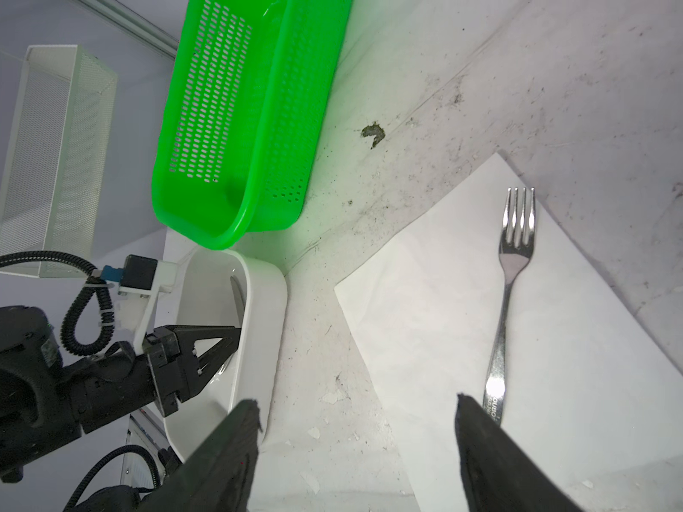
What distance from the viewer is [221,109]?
45.2cm

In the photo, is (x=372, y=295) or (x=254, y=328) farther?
(x=254, y=328)

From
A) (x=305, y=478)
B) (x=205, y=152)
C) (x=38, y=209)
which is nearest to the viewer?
(x=305, y=478)

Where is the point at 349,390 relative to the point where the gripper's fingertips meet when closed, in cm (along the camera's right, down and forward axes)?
(0.6, 7.8, 19.7)

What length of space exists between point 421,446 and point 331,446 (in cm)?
10.3

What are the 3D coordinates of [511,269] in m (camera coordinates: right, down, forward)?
(0.127, 0.009, 0.210)

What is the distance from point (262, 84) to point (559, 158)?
40.9cm

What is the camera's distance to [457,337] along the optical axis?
230 millimetres

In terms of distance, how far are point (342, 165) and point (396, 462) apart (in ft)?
0.92

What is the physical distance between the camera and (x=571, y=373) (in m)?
0.18

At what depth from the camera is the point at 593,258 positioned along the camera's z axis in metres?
0.18

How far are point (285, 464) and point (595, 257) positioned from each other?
356mm

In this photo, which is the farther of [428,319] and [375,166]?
[375,166]

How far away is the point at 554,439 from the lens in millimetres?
186

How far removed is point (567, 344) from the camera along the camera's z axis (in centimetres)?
18.6

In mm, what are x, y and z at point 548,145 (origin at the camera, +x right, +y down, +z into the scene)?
(152, -76, 202)

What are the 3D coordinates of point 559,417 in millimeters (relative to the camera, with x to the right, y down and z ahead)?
(143, 99, 185)

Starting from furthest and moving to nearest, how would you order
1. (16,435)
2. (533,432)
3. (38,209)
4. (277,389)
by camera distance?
1. (38,209)
2. (277,389)
3. (16,435)
4. (533,432)

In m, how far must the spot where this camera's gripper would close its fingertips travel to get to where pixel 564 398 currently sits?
0.17

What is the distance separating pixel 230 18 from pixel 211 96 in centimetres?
11.1

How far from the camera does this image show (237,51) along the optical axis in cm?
44.6

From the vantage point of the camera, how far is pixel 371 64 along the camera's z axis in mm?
313

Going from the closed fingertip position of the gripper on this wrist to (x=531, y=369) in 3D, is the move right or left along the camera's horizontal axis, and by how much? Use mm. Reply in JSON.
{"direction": "right", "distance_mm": 130}

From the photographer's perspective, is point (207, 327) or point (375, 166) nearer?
point (375, 166)

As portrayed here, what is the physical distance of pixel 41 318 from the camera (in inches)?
9.29

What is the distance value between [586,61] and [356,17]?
9.92 inches

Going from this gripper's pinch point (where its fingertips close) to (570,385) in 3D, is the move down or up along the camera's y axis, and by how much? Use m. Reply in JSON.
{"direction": "down", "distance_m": 0.031}
